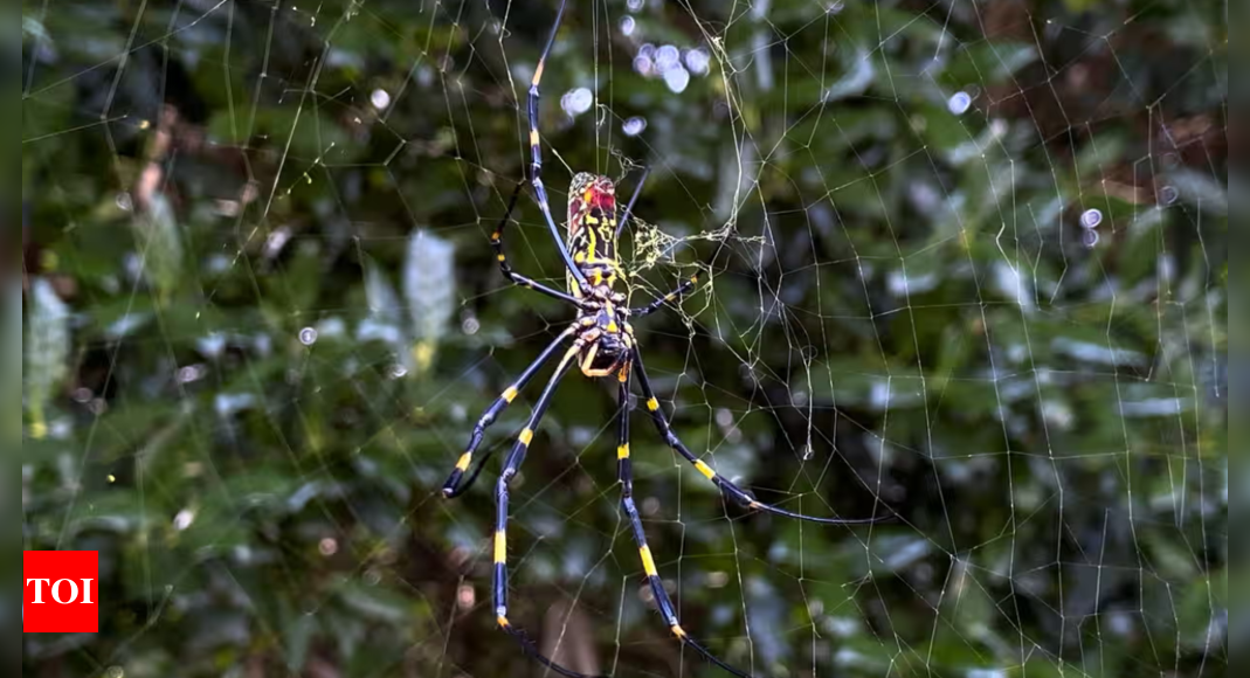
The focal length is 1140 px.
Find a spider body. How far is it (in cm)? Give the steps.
Location: (600, 277)
Edge pixels: (585, 172), (608, 374)
Span in the image = sqrt((608 - 585)^2 + (374 - 172)^2) = 203 px
Actual span: about 2.3 cm
Distance = focal length * actual span / span in the image = 1140 * 2.3 / 203 = 12.9 cm
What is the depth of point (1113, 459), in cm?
13.1
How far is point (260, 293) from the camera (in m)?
0.137
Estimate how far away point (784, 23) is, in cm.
13.9
